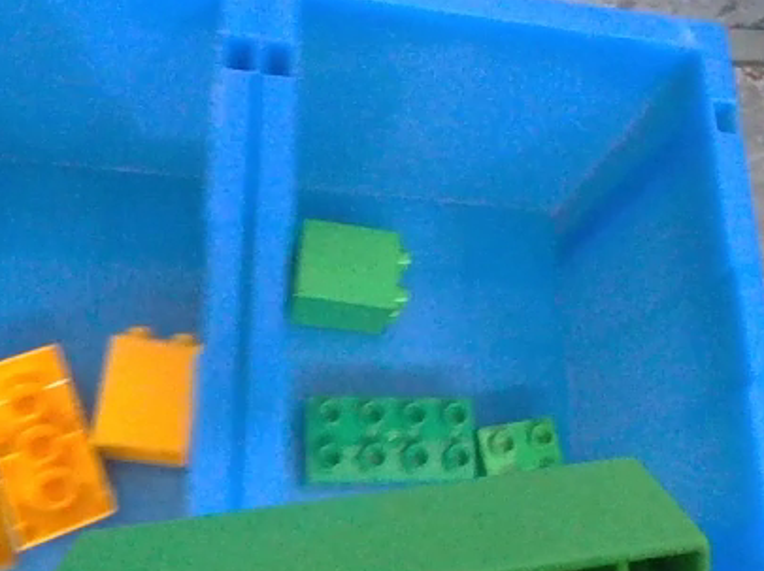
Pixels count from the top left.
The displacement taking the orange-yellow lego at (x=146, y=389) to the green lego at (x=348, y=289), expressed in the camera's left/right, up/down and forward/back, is 6.8 cm right, 3.7 cm up and 2.3 cm forward.
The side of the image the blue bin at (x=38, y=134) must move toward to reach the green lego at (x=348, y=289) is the right.
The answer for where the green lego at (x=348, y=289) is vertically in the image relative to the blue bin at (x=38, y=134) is down.
